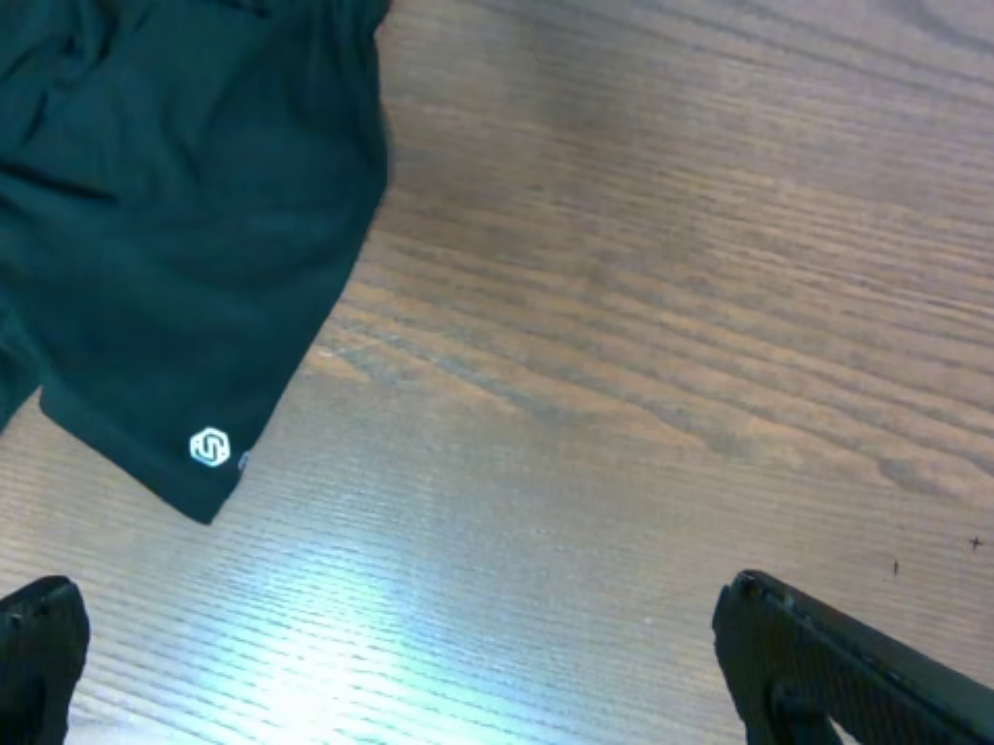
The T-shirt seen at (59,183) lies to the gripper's left.
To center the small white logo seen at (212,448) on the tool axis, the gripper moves 8.9 centimetres left and 9.7 centimetres down.
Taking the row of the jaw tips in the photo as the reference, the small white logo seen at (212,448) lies above it.
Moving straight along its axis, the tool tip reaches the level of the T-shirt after 25.7 centimetres.
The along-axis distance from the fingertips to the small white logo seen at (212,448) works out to 19.5 centimetres.
